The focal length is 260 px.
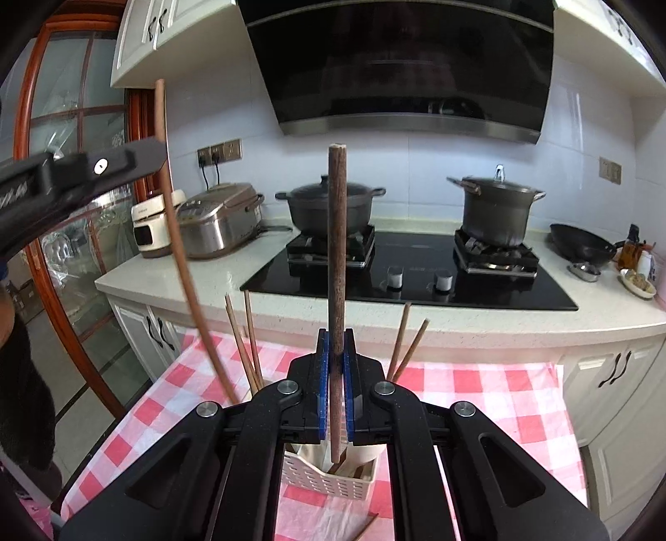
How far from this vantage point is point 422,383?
41.1 centimetres

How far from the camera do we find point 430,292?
19.73 inches

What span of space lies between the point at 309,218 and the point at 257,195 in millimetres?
395

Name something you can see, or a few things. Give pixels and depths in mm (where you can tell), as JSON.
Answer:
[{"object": "red-and-white checked tablecloth", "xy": [478, 395], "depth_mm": 361}, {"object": "kitchen counter", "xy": [499, 323], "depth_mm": 388}, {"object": "black hob", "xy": [407, 283], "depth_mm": 542}, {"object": "wok", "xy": [583, 243]}]

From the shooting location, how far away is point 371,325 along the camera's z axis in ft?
1.40

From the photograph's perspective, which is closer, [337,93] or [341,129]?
[337,93]

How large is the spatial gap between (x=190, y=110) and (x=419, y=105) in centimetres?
102.1

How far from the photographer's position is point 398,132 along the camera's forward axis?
2.564 feet

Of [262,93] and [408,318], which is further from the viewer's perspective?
[262,93]

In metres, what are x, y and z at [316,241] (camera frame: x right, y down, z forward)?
(-0.047, -0.089, 0.667)

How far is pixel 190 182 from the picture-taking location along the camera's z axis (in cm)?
107.1

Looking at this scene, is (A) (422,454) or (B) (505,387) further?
(B) (505,387)

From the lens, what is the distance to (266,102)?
826mm

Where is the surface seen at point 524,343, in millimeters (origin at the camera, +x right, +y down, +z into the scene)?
(347, 124, 364)

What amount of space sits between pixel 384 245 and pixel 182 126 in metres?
1.12

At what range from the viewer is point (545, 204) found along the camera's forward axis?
0.73 metres

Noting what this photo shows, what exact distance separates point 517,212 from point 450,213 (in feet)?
1.28

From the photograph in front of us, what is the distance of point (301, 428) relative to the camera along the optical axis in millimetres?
64
